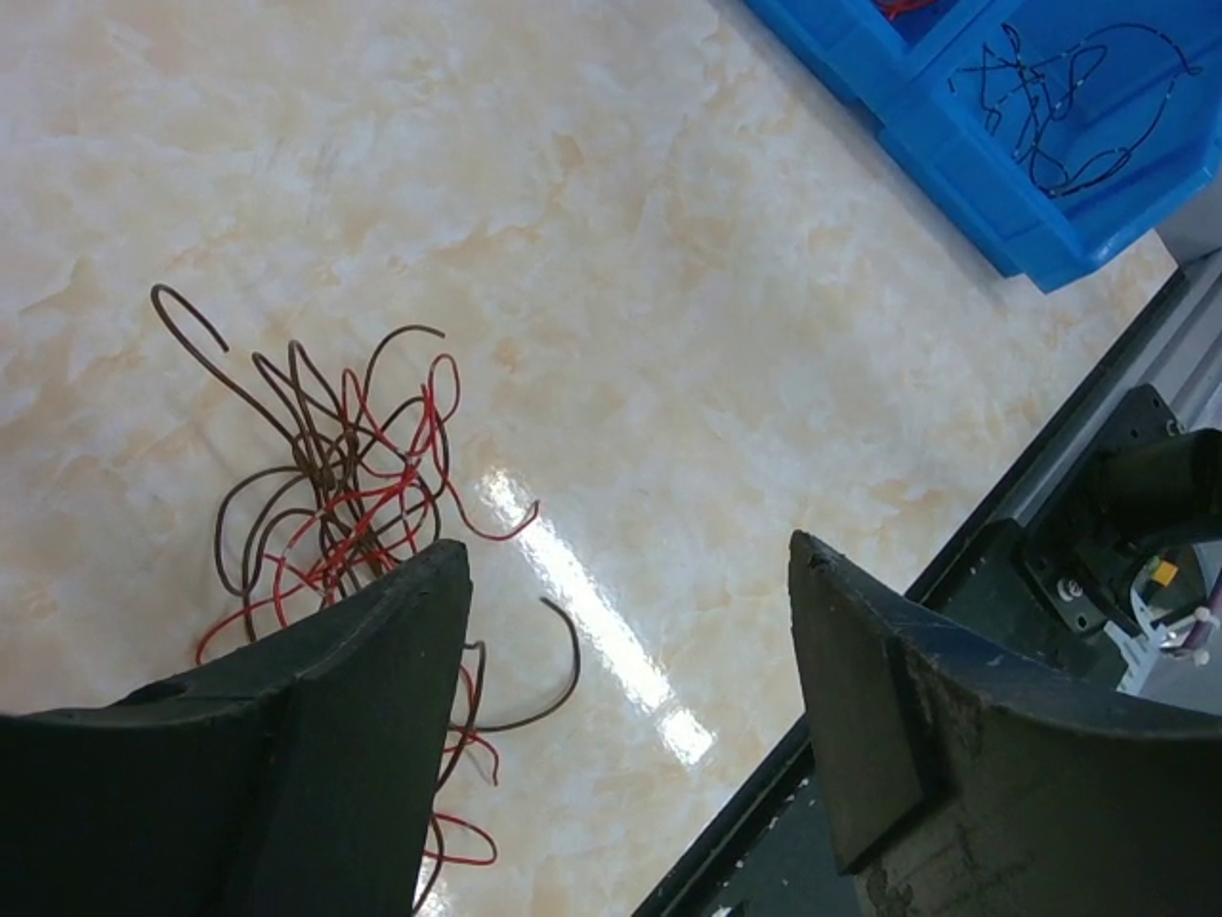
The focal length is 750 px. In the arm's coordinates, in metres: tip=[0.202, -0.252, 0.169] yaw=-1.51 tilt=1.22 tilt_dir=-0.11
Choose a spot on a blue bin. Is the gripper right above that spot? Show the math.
Blue bin: at (1051, 211)
Spot straight below the gripper: (459, 625)
Offset right in the image ~ 0.305 m
Offset up in the image ~ 0.234 m
Image right, in the arm's axes = (cos(yaw), sin(yaw)) = (cos(-1.51), sin(-1.51)) = (0.061, -0.998)
Image up, in the arm's axes = (-sin(yaw), cos(yaw)) = (0.998, 0.061)
Move = offset right * image right + offset up * image up = 0.305 * (0.061, -0.998) + 0.234 * (0.998, 0.061) = (0.252, -0.290) m
Target = tip + move = (0.202, -0.252) + (0.252, -0.290) = (0.454, -0.542) m
Length of the move = sqrt(0.252**2 + (-0.290)**2) = 0.384 m
Lined up (within 0.02 m)? 0.384 >= 0.02, so no
